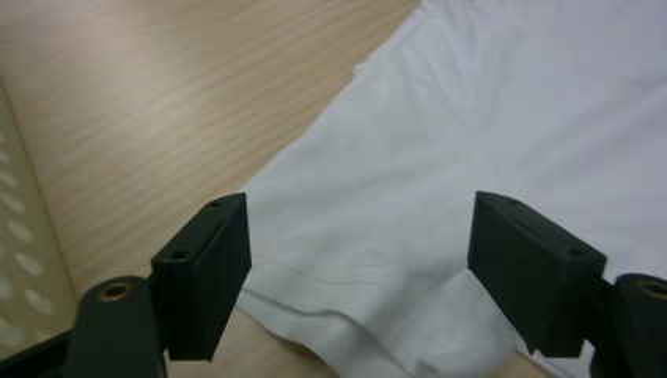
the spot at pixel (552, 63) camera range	18.6 cm.
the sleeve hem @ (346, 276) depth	13.1 cm.
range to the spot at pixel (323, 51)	20.5 cm.
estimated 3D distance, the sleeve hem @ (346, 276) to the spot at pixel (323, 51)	13.8 cm.
